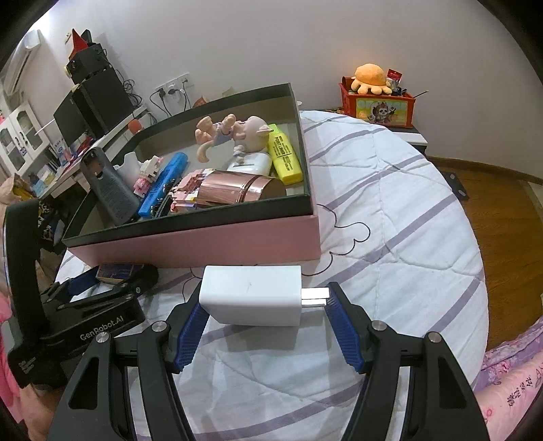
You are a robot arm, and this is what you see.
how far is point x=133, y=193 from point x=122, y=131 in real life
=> About 103.2 cm.
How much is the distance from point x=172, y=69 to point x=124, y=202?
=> About 111.7 cm.
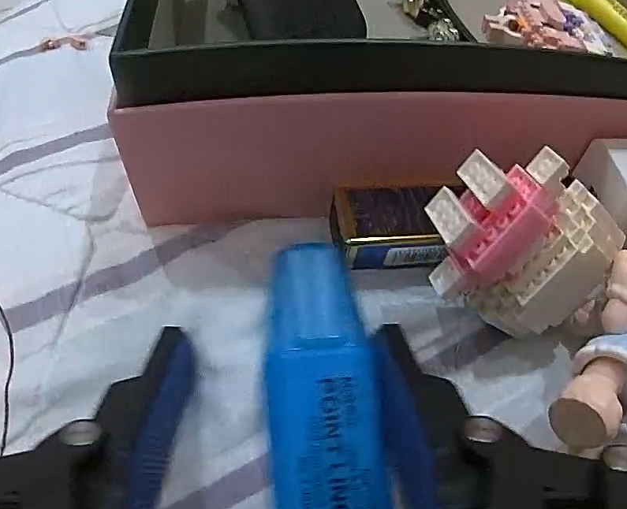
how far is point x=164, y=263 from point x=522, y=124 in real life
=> About 10.7 cm.
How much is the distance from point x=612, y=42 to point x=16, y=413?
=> About 31.9 cm.
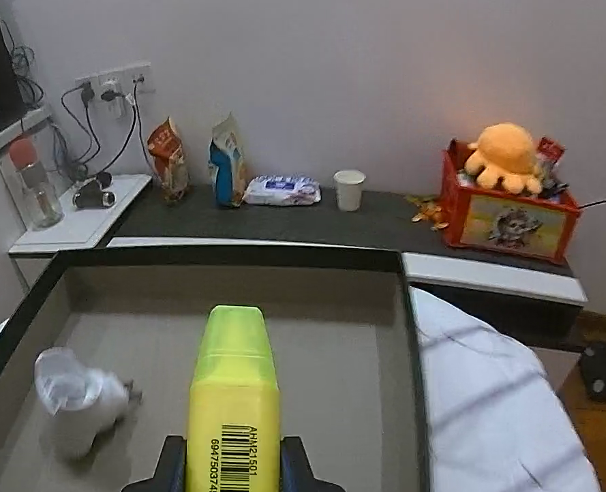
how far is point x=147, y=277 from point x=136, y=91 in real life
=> About 95.6 cm.
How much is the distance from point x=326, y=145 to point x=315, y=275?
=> About 87.2 cm.
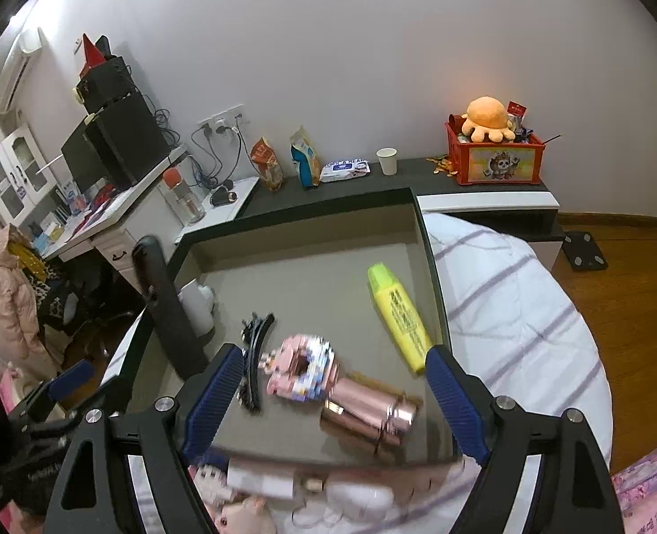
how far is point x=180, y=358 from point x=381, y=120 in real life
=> About 103.3 cm.
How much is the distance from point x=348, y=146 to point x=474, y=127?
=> About 51.1 cm.
